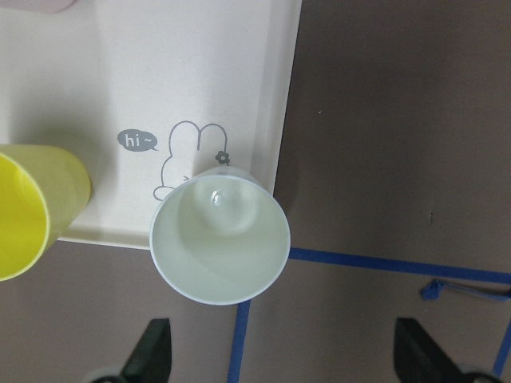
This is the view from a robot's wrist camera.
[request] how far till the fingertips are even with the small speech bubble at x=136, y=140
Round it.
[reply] 5 inches.
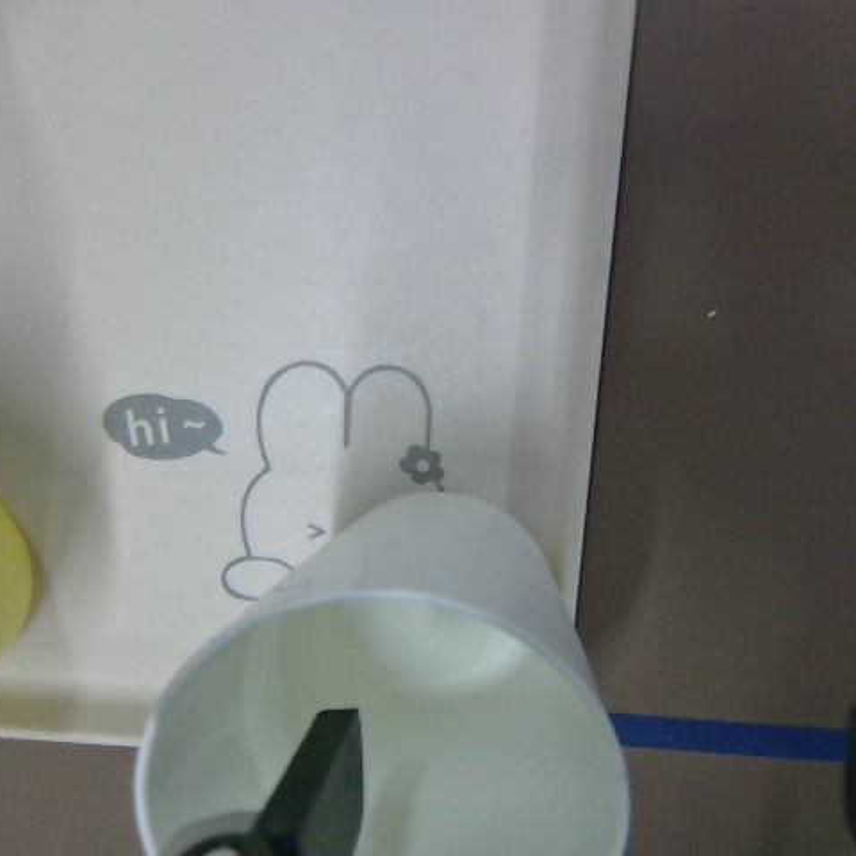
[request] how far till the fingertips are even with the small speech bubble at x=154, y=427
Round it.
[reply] 2 inches.
